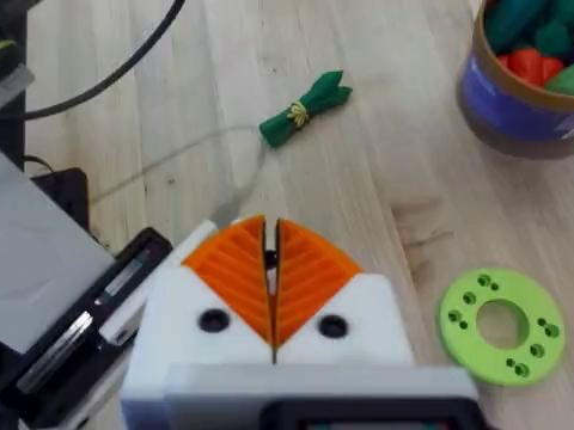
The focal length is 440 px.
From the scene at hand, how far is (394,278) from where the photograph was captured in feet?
1.256

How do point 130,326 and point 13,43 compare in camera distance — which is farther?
point 130,326

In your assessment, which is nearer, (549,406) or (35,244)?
(35,244)

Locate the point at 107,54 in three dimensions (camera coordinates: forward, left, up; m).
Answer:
(0.489, 0.207, 0.185)

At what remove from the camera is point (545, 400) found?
34.5cm

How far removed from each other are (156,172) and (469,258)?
11.91 inches

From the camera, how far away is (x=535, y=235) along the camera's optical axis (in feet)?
1.266

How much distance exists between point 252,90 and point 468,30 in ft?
0.754

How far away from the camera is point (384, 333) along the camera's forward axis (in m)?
0.139

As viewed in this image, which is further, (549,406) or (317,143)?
(317,143)

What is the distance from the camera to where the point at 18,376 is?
0.186 metres

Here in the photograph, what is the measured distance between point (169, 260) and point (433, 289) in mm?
250

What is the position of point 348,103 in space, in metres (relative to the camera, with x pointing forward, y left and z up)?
(0.442, -0.061, 0.112)

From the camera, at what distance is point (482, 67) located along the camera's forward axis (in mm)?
351

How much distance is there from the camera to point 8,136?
1.516ft

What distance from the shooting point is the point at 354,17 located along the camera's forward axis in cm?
47.6

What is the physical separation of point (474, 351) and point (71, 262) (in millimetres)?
294
